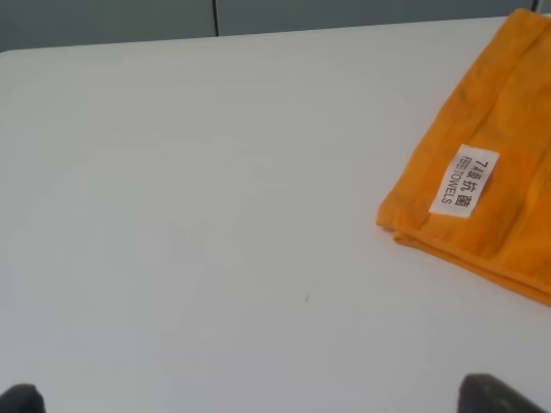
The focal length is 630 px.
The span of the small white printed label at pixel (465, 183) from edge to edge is 3.1 cm.
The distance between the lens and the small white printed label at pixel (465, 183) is 50.7 cm.
